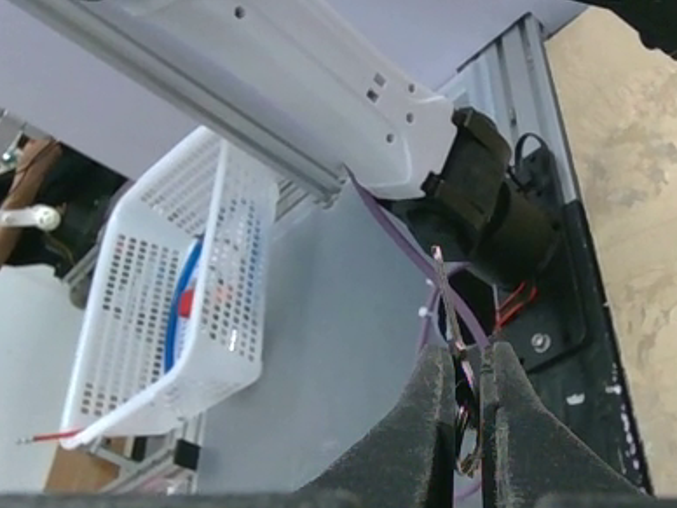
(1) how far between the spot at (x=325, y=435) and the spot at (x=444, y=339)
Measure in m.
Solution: Approximately 0.153 m.
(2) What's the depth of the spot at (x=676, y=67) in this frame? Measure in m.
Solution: Approximately 0.548 m.
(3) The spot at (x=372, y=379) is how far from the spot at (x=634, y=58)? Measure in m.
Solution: Approximately 0.348 m.
